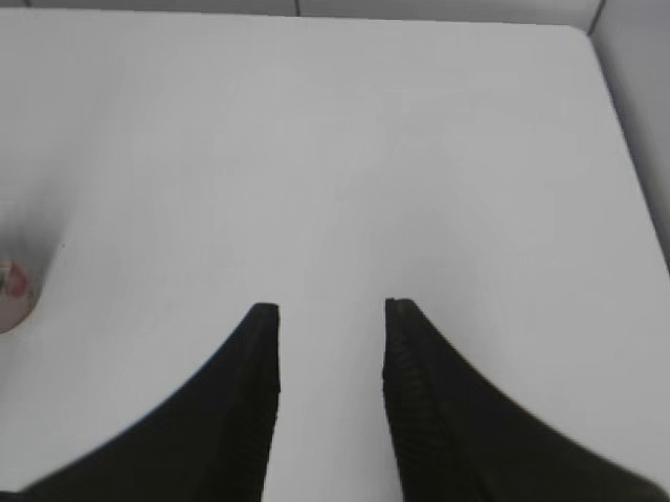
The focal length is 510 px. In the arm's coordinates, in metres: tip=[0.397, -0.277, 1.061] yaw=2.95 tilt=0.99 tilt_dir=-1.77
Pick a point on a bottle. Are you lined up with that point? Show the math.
Bottle: pixel (13, 296)
Where the gripper would land if lowered vertically: (321, 487)
Gap right in the picture ≈ -0.257 m
Gap up in the picture ≈ 0.148 m
Picture right, in the arm's axes = (cos(yaw), sin(yaw)) = (cos(2.95), sin(2.95)) = (-0.982, 0.190)
Picture up, in the arm's axes = (-sin(yaw), cos(yaw)) = (-0.190, -0.982)
Move = gap right · picture right + gap up · picture up = -0.257 · (-0.982, 0.190) + 0.148 · (-0.190, -0.982) = (0.224, -0.194) m
Target = tip + move = (0.397, -0.277) + (0.224, -0.194) = (0.621, -0.471) m
Distance to move = √(0.224² + (-0.194)²) = 0.296 m
Lined up (within 0.02 m)? 0.296 ≥ 0.02, so no
